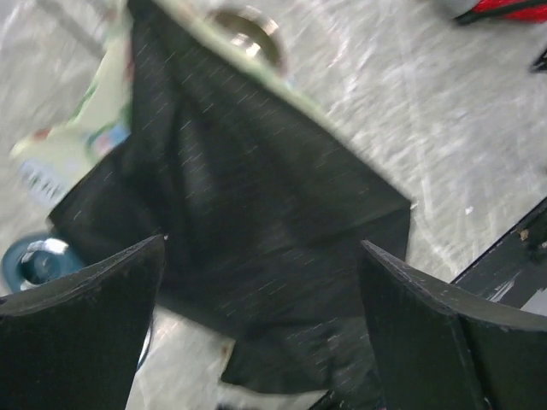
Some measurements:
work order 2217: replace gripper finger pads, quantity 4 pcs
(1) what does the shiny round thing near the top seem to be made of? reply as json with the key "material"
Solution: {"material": "metal"}
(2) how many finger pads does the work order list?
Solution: 4 pcs
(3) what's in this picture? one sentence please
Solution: a crumpled black sheet lies over a pale printed item on a shiny grey surface, with a blue round object to the left, a bit of something red at the top right and two dark gripper fingers at the bottom.
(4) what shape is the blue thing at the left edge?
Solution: it's round, like a ring or a small cup.
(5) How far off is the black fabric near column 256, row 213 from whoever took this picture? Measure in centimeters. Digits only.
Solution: 26.8
